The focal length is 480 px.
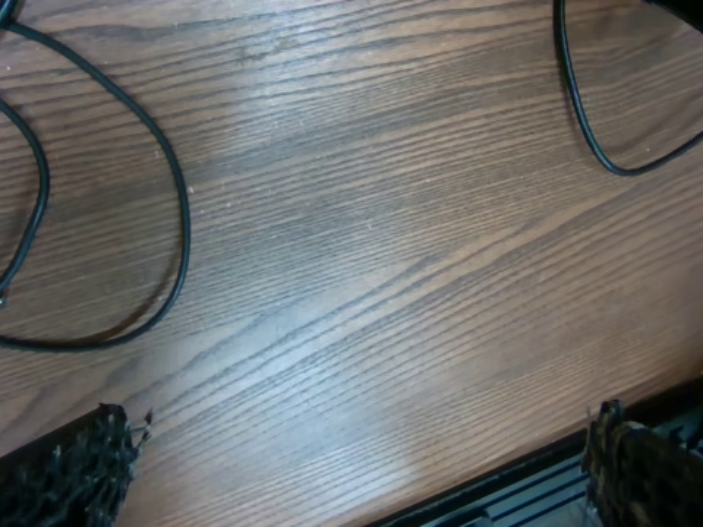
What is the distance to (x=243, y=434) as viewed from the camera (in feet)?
1.003

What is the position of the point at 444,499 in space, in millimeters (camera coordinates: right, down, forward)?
(74, 188, 374)

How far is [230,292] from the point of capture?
26.8cm

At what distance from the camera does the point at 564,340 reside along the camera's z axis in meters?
0.351

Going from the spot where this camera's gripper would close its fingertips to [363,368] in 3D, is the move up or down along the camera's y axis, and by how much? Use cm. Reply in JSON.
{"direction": "down", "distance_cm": 3.5}

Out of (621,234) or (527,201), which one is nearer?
(527,201)

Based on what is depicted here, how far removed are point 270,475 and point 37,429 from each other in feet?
0.465

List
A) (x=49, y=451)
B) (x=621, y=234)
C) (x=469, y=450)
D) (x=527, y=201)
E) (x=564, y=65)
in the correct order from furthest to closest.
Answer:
(x=469, y=450) → (x=621, y=234) → (x=527, y=201) → (x=564, y=65) → (x=49, y=451)

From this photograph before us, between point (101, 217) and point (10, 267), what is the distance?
0.045 metres

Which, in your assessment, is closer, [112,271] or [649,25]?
[112,271]

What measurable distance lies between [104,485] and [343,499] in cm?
29.9

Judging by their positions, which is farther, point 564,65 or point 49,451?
point 564,65

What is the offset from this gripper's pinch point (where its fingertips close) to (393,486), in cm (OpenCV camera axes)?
(3.0, 13.6, 26.5)

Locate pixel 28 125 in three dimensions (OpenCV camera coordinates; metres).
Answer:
(-0.142, -0.061, 0.213)

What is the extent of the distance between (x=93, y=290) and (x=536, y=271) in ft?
0.884

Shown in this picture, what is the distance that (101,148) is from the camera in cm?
22.4

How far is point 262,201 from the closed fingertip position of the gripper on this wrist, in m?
0.178

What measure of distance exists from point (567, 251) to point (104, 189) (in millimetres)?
283

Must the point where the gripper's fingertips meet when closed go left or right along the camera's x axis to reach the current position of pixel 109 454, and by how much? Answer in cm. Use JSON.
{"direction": "left", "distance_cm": 4.7}

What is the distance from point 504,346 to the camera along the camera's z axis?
338 mm

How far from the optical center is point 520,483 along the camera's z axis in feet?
1.239

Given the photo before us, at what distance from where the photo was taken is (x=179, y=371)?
0.909ft

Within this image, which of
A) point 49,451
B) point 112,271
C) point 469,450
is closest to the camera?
point 49,451

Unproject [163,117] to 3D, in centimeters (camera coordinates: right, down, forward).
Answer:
(-8.8, -6.9, 22.6)

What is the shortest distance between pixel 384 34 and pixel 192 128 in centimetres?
10.6

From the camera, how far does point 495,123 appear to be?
0.893ft

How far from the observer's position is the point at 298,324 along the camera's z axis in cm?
28.7
